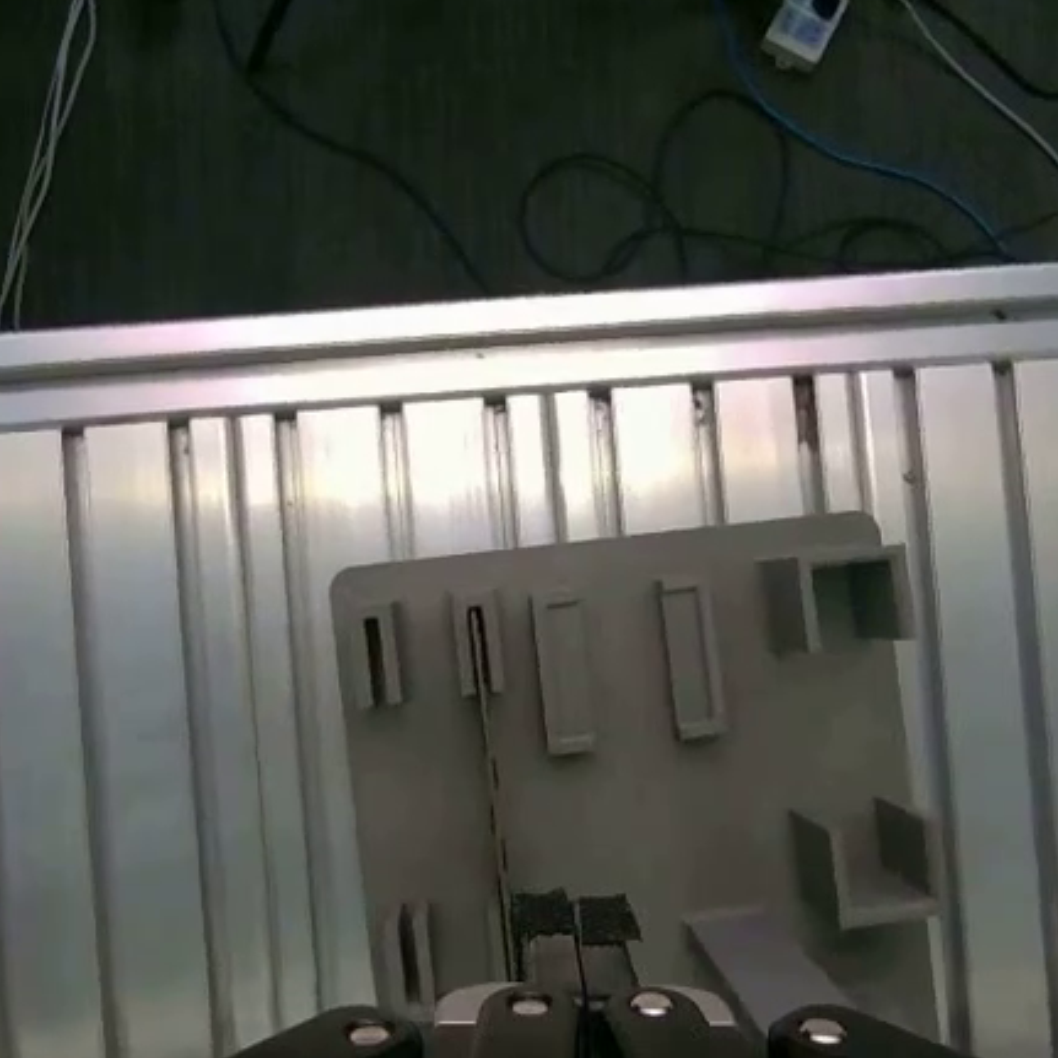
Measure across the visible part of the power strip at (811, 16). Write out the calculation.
Actual size ≈ 7.4 cm
Edge pixels: (784, 2), (836, 29)
Apparent size = √((836 − 784)² + (29 − 2)²) = 59 px
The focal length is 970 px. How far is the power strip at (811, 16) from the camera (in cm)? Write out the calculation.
Depth = focal length × actual size / apparent size = 970 × 7.4 / 59 = 121.7 cm
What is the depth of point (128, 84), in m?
1.209
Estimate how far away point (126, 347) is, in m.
0.365
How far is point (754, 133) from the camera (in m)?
1.227
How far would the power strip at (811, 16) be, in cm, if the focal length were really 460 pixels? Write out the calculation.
Depth = focal length × actual size / apparent size = 460 × 7.4 / 59 = 57.7 cm
